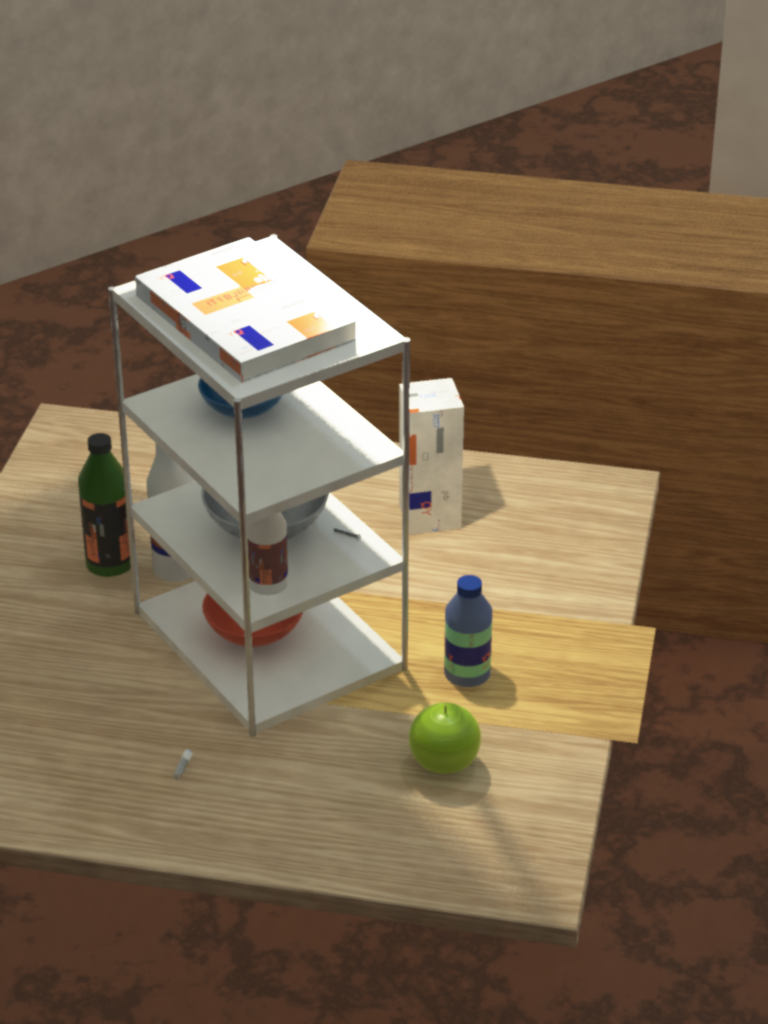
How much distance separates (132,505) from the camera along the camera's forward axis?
9.428 feet

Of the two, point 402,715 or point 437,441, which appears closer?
point 402,715

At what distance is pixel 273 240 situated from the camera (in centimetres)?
278.3

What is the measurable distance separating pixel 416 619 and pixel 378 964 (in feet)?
2.976

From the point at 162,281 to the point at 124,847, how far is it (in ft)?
2.102

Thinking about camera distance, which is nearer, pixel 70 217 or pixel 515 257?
pixel 515 257

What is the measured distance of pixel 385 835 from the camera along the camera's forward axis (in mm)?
2645

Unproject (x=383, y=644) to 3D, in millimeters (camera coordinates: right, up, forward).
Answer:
(-1, -164, 2898)

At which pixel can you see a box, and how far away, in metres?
[434,456], 3.039 metres

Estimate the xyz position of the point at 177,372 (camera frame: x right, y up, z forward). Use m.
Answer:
(-0.446, 0.302, 5.054)

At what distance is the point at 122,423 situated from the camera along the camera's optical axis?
2.798 m

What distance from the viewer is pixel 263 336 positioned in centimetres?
255.9

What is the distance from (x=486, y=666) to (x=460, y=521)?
316mm

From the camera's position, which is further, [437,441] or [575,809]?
[437,441]

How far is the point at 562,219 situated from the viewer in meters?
4.075

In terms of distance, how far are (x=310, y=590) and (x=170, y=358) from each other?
2.433m

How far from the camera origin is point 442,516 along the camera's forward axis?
3099 millimetres

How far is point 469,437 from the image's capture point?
13.657 feet
